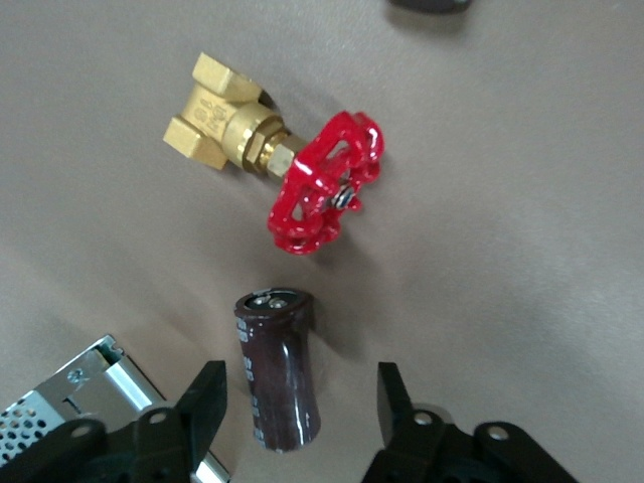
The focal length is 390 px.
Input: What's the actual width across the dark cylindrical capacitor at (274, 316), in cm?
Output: ~2.6 centimetres
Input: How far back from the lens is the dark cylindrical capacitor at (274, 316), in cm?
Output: ~14.5 centimetres
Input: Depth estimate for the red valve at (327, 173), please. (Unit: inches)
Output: ~4.5 inches
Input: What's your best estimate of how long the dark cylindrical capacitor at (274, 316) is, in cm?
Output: ~6.5 centimetres
